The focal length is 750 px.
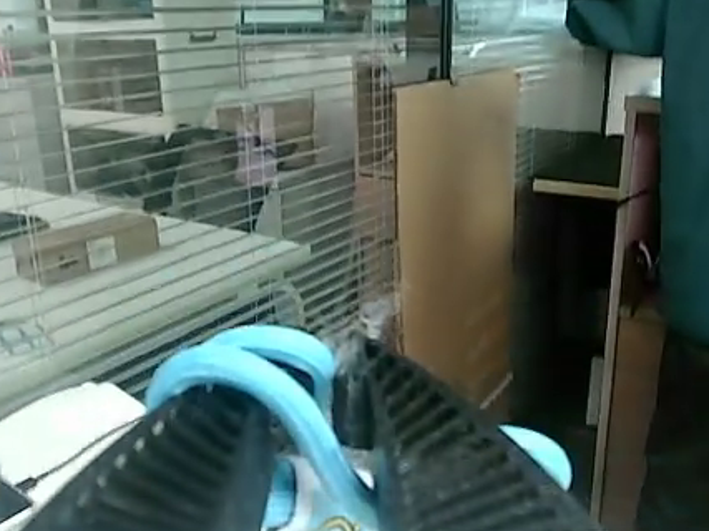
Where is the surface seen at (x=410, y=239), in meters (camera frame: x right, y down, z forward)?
(0.096, -0.044, 1.262)

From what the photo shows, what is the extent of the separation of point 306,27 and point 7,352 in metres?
0.586

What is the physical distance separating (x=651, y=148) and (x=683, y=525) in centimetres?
53.5

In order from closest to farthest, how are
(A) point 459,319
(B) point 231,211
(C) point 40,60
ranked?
(C) point 40,60 < (B) point 231,211 < (A) point 459,319

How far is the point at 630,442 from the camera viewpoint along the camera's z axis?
1219 mm

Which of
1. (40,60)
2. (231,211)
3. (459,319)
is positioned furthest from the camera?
(459,319)

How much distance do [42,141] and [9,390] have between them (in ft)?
0.858

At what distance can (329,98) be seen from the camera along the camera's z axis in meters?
1.124

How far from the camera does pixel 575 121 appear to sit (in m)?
1.824

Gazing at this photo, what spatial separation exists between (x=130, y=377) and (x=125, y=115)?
12.15 inches

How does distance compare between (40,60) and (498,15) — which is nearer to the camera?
(40,60)

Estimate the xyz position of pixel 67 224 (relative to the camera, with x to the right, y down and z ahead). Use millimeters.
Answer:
(-307, -44, 806)

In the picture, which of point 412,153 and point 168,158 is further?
point 412,153

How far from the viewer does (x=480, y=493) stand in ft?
0.307

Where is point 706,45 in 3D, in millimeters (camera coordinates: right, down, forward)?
(409, -256, 859)

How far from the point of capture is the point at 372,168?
1214 mm

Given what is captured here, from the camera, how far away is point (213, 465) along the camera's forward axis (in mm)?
102

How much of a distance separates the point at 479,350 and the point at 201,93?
2.697ft

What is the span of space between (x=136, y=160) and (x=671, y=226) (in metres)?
0.673

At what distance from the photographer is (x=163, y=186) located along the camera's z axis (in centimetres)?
90.4

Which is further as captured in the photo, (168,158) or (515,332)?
(515,332)

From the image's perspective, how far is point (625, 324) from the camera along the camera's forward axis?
45.71 inches

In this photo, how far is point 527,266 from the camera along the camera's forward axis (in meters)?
1.632
